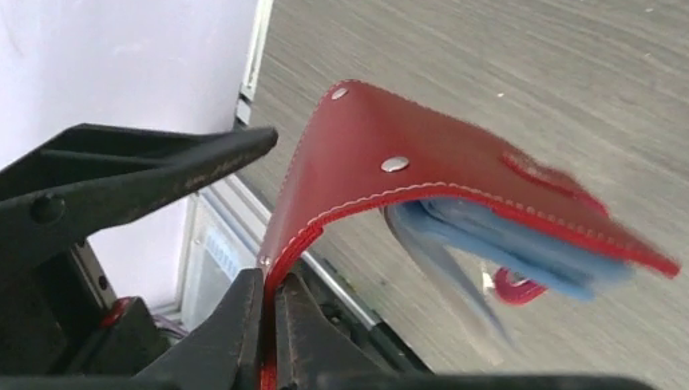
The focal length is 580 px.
[request] Pixel [229, 105] or pixel [107, 224], which one's closer?
[reply] pixel [107, 224]
[request] whats closer to the camera pixel [323, 215] or pixel [375, 286]
[reply] pixel [323, 215]
[request] Estimate the true distance between pixel [543, 24] and pixel [107, 224]. Use inches.
[reply] 11.5
[request] Depth reading at pixel [543, 24], in inches?
[reply] 14.2
[request] Depth order question: does pixel [141, 259] come after pixel [26, 287] going away from the camera?
[reply] Yes.
[request] Using depth, how far is pixel [323, 215] from pixel [229, 105], in inches?
[reply] 23.5
